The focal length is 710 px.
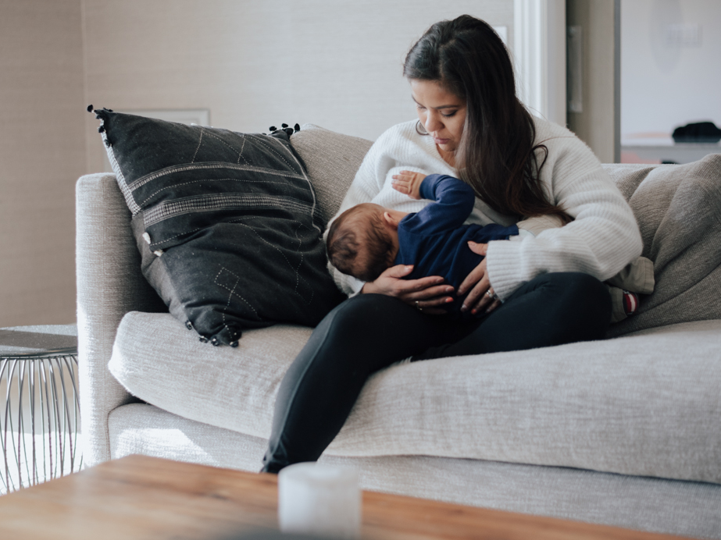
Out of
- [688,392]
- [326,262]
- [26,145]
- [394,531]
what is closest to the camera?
[394,531]

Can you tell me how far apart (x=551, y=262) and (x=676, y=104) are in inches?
90.3

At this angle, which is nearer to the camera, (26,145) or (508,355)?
(508,355)

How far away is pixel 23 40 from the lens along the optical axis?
10.8 ft

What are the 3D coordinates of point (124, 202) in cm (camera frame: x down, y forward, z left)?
(-15, 153, 51)

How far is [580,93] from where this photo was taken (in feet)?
10.0

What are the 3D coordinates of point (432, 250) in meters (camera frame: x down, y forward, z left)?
(-0.04, 1.40, -0.14)

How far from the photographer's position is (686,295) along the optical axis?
147cm

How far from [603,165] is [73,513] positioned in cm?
160

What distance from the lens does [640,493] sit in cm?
101

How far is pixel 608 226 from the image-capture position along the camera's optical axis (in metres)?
1.35

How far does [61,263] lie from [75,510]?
3.10m

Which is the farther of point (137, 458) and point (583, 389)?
point (583, 389)

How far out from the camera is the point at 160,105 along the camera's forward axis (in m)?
3.50

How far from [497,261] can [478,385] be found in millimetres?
307

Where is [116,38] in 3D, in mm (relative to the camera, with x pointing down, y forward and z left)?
(-1151, 3543, 1214)

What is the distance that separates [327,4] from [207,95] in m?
0.73

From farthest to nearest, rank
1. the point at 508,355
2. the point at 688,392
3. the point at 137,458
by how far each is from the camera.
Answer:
the point at 508,355
the point at 688,392
the point at 137,458

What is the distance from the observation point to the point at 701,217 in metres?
1.47

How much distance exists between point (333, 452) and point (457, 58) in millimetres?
845

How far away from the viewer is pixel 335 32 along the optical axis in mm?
3127

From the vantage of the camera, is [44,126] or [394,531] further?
[44,126]

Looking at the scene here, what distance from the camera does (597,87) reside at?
3075 mm
